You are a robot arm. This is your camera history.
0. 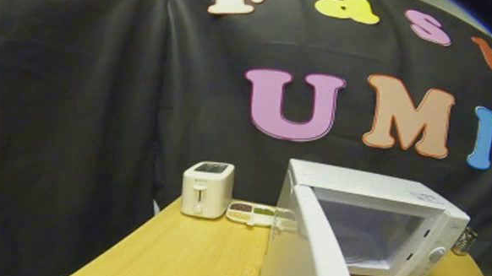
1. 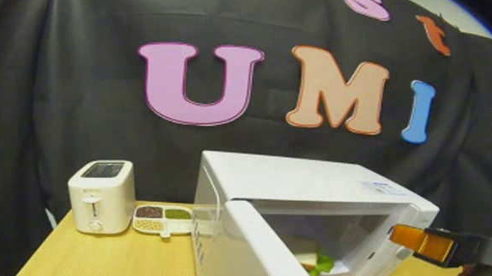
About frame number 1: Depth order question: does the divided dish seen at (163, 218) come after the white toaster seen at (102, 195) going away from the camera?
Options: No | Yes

Yes

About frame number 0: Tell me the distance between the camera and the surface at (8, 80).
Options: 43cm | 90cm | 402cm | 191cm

43cm

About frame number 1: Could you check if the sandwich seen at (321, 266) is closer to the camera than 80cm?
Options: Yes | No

Yes

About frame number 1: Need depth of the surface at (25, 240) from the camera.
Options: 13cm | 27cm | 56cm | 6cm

56cm

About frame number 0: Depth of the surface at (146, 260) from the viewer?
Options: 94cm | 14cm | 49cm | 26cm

49cm

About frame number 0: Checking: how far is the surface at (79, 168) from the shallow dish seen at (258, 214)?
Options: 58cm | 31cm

58cm

